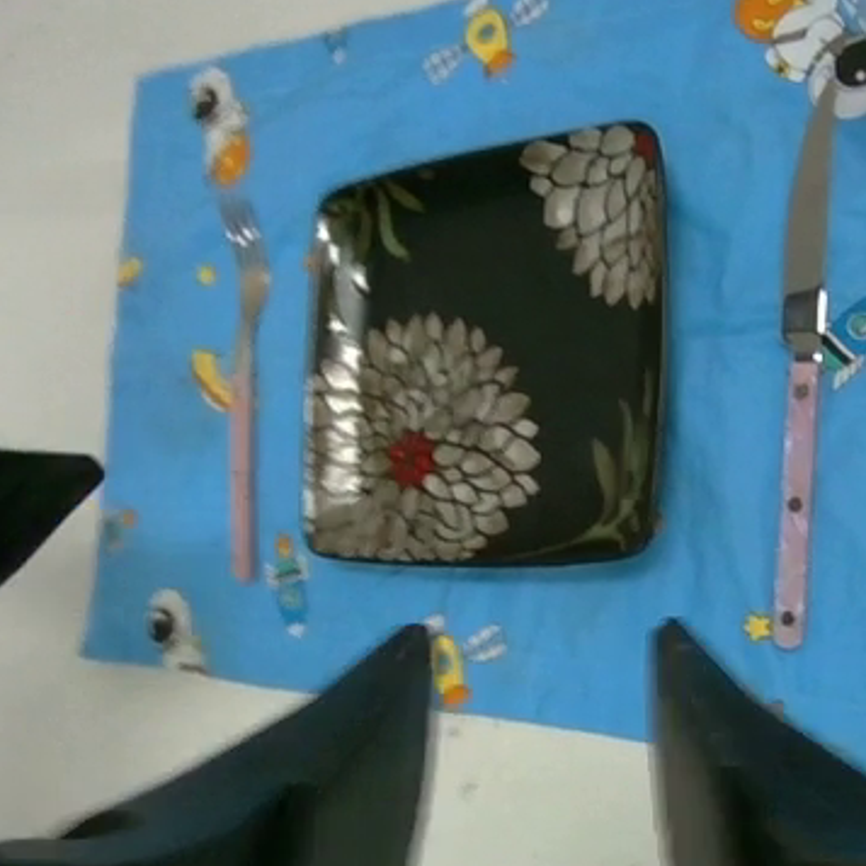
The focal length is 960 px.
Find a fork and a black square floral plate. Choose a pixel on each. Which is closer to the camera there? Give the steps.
Fork: at (243, 231), depth ≈ 53.7 cm
Black square floral plate: at (491, 280), depth ≈ 45.3 cm
Comparison: 45.3 < 53.7
Closer to the camera: black square floral plate
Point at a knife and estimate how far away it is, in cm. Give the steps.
Pixel: (804, 314)
Opposite edges: (793, 649), (812, 111)
Apparent size = √((812 - 793)² + (649 - 111)²) = 538 px
Real size ≈ 22.2 cm
Depth = focal length · real size / apparent size = 960 · 22.2 / 538 = 39.6 cm
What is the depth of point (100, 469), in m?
0.41
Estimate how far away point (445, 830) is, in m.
0.46
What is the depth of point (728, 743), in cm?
9.3
